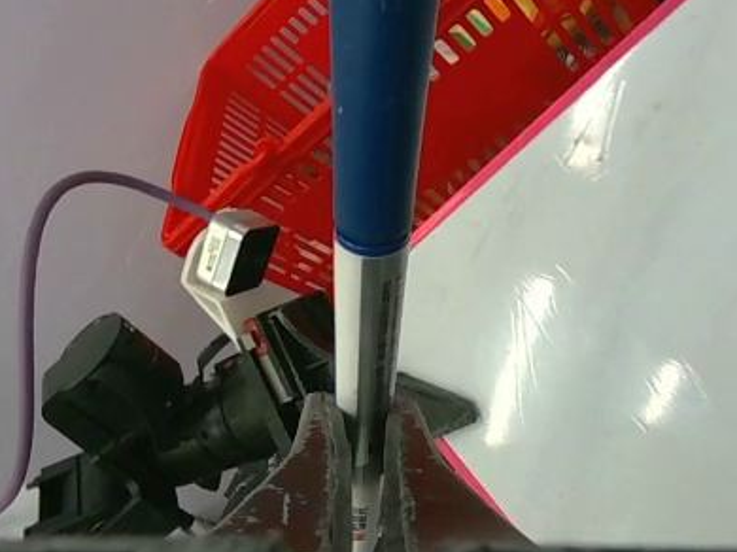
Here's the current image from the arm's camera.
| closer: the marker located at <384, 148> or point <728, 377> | The marker located at <384, 148>. |
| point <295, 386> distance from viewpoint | 0.40m. |
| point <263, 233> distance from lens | 0.42m. |
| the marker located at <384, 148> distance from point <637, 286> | 0.29m. |
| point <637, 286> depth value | 0.35m. |
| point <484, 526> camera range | 0.08m. |
